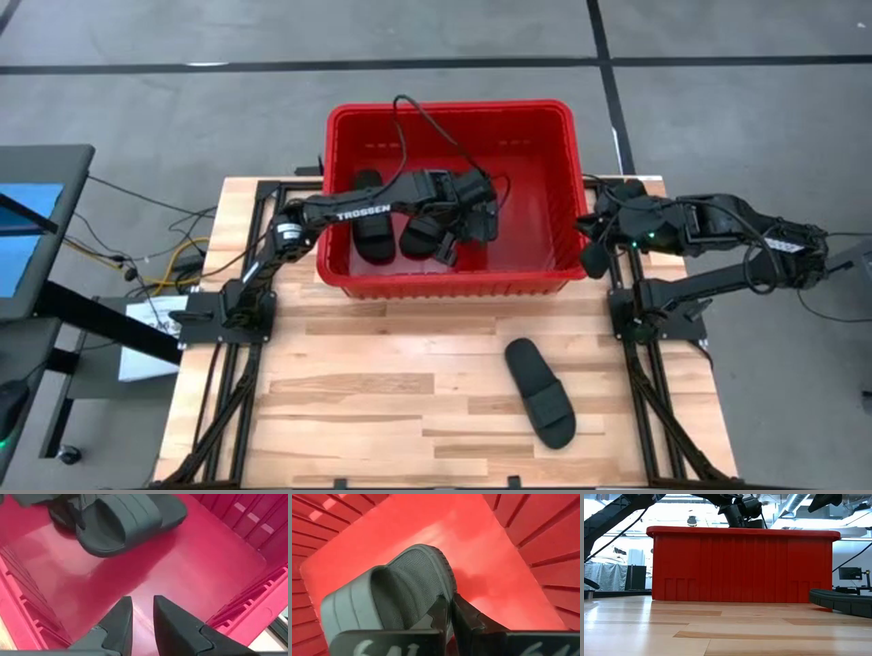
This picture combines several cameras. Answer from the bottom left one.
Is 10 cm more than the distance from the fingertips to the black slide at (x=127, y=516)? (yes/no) no
